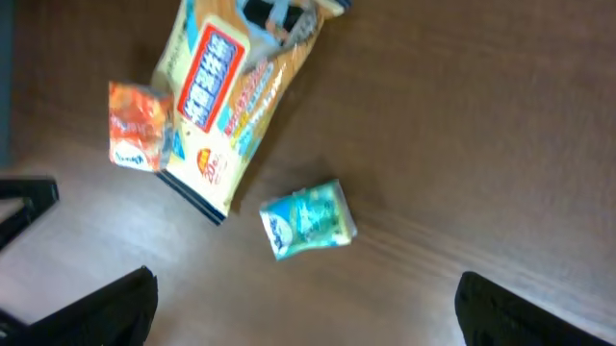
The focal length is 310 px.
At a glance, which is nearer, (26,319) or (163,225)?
(163,225)

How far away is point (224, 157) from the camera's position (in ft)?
0.91

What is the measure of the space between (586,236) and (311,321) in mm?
239

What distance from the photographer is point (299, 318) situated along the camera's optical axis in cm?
31.3

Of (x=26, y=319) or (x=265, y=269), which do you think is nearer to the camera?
(x=265, y=269)

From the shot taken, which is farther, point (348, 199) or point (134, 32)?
point (134, 32)

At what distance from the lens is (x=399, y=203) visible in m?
0.27

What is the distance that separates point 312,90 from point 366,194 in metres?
0.10

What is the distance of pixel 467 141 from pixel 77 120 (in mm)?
413

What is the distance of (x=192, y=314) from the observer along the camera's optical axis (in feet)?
1.17

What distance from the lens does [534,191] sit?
233 mm

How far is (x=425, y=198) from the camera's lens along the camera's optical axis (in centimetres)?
25.7

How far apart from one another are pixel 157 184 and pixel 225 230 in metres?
0.10

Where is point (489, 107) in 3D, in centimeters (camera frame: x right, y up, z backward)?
(13.8, 4.9, -23.3)

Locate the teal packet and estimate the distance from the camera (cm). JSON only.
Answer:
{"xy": [308, 220], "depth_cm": 26.2}

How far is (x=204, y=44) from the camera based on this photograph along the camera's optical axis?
0.26 metres

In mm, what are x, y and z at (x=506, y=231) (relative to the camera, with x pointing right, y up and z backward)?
(158, -46, -243)

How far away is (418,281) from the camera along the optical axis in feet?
0.89
